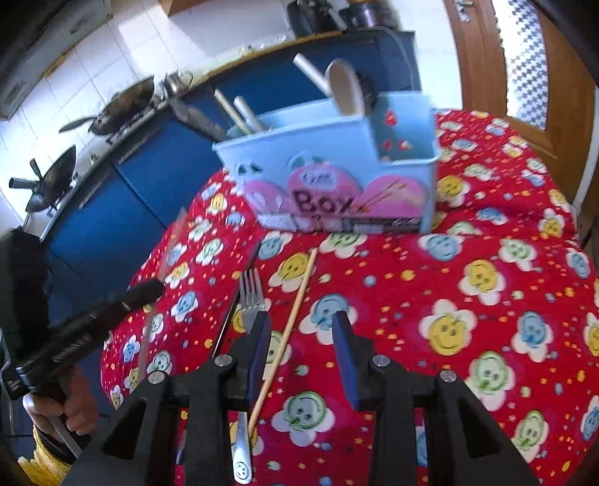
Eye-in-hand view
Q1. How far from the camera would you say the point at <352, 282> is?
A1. About 17.5 cm.

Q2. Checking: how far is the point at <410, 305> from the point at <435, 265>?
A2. 4.0 cm

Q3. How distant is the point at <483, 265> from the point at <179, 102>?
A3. About 29.2 cm apart.

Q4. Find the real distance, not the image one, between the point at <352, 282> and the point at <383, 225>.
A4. Just about 5.9 cm.

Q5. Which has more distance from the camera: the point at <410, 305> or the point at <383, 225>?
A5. The more distant is the point at <383, 225>.

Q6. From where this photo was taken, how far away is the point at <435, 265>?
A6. The point at <435, 265> sits about 15.6 cm away.

